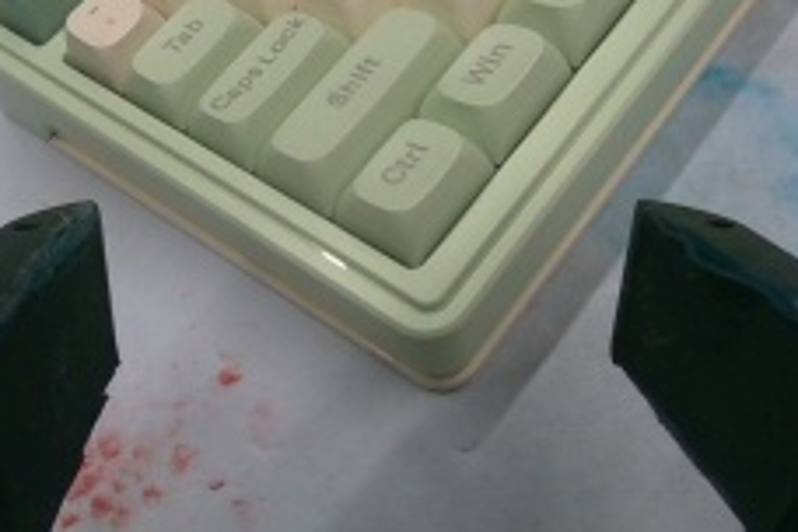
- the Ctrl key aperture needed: 2.2 cm
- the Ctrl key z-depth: 12.1 cm
